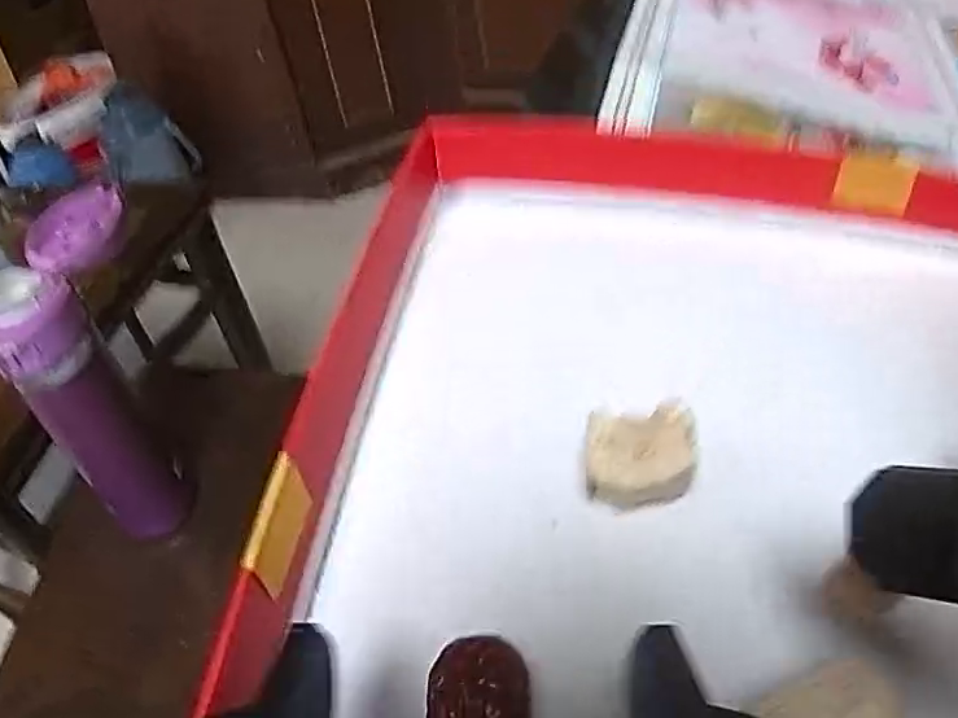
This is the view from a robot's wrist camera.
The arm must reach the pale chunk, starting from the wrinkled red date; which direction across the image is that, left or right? right
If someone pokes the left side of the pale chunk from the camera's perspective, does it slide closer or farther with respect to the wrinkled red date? farther
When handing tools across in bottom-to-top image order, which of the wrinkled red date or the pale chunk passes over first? the wrinkled red date
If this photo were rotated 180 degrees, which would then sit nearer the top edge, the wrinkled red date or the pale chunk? the wrinkled red date
